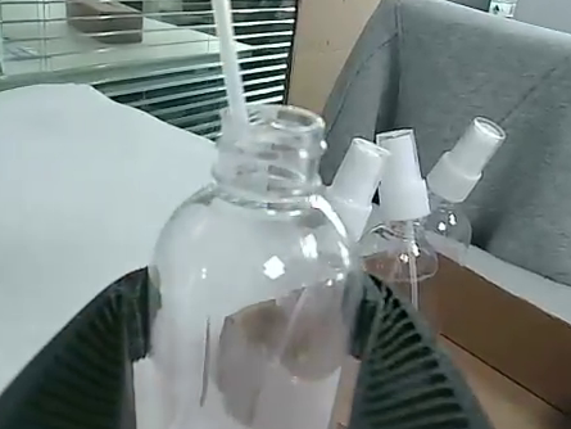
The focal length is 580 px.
Report the depth value at the point at [498, 170]. Measure in mm.
475 mm
please estimate depth for the point at [339, 330]
Measure in mm.
122 mm
Could you tell me how far apart the point at [517, 75] and the point at [339, 330] really are in mm?
381 mm
Does the point at [200, 244] fall at a range of less than 200 mm from the camera?
yes
Estimate the camera's range to the point at [62, 189]. Measure in mm.
470 mm
